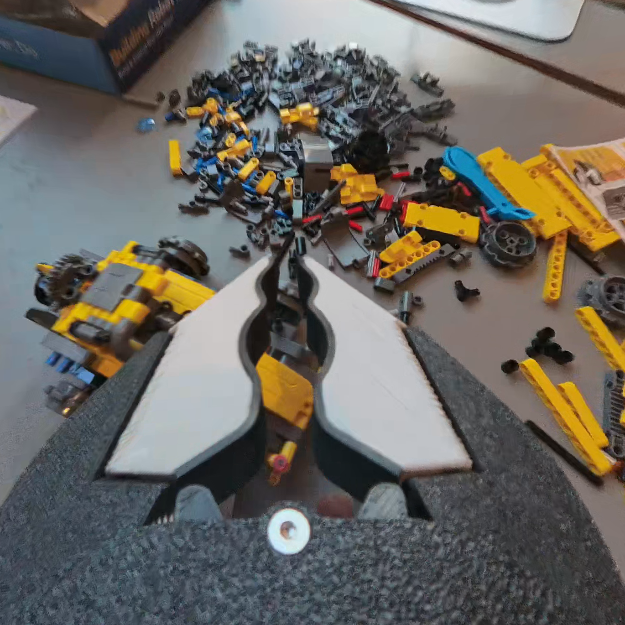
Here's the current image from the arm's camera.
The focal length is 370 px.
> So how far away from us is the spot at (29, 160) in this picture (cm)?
about 31.1 cm
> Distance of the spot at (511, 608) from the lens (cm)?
about 4.8 cm
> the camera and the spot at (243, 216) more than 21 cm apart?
yes
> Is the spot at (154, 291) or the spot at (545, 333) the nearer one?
the spot at (154, 291)
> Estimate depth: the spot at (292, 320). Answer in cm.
about 23.2 cm
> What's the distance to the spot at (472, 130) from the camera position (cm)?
about 35.4 cm
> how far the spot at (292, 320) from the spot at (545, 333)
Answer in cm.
about 17.2 cm
